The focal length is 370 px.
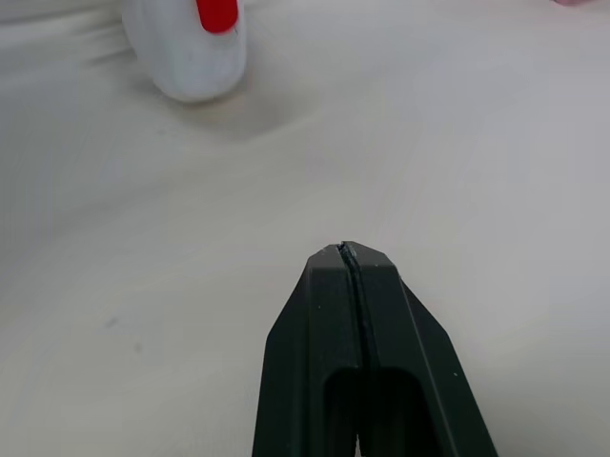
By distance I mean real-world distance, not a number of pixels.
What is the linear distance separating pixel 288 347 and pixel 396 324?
1.9cm

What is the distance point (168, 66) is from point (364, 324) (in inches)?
6.01

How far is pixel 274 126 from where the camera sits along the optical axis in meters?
0.178

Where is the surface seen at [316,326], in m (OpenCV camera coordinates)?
(0.002, 0.016, 0.062)

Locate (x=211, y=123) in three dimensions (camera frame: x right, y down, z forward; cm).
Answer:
(-4.6, -5.2, 18.0)

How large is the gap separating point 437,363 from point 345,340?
15mm

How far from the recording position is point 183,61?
16.3 cm

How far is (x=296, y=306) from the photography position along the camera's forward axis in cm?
7.0

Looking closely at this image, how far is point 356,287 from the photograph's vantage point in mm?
70

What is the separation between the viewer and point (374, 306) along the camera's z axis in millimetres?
65

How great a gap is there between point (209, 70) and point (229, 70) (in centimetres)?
1.1

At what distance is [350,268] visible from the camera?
0.075 m

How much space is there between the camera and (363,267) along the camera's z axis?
7.4 cm

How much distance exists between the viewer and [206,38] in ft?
0.524

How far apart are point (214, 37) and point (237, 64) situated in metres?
0.020

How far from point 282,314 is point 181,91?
0.143m

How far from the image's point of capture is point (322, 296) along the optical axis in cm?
6.8

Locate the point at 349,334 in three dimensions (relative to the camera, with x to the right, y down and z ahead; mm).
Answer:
(7, 17, 61)
